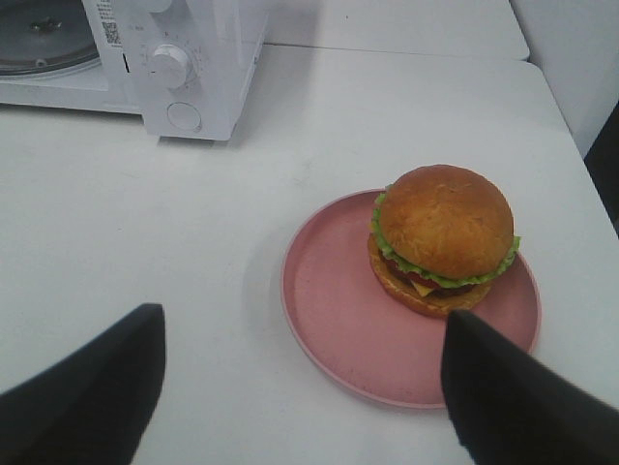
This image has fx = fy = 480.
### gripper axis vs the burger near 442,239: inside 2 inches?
No

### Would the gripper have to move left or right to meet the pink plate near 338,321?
Right

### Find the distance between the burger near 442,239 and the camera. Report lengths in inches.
13.0 inches

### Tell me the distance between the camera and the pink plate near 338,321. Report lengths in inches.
15.2 inches

